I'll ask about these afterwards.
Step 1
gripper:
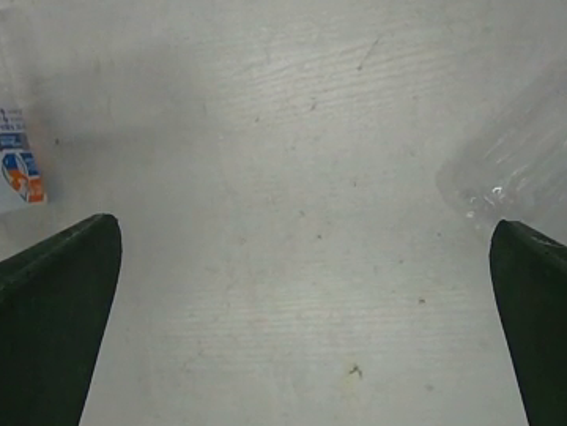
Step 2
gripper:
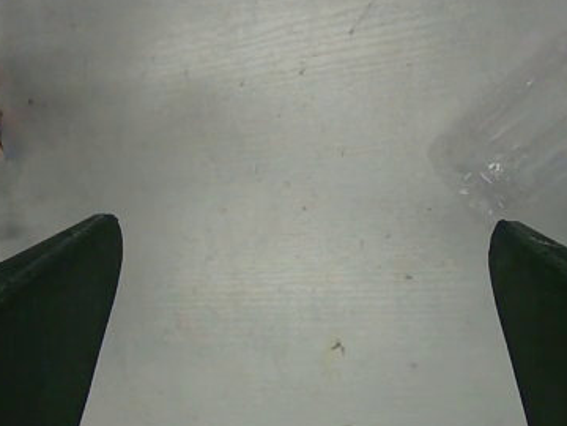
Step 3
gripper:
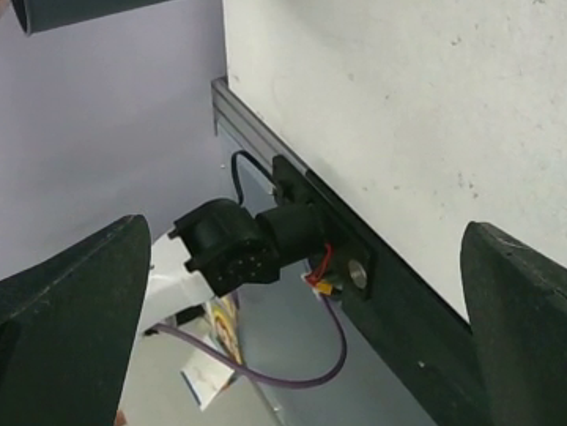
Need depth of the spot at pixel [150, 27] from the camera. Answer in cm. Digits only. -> 77.3
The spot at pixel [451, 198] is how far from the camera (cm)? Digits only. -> 46.2
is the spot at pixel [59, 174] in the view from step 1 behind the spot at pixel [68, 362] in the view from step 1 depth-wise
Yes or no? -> yes
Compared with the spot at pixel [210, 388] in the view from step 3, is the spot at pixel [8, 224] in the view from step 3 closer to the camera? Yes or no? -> yes
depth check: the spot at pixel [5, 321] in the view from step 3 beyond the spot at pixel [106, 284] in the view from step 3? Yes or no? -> no
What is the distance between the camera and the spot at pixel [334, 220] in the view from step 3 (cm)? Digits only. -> 63.3
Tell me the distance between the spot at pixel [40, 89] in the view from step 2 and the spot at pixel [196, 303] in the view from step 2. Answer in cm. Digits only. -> 16.9
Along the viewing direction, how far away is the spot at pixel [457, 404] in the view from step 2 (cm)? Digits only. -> 36.5
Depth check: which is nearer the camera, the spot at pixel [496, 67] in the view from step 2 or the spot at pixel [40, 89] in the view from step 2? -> spot at pixel [496, 67] in the view from step 2
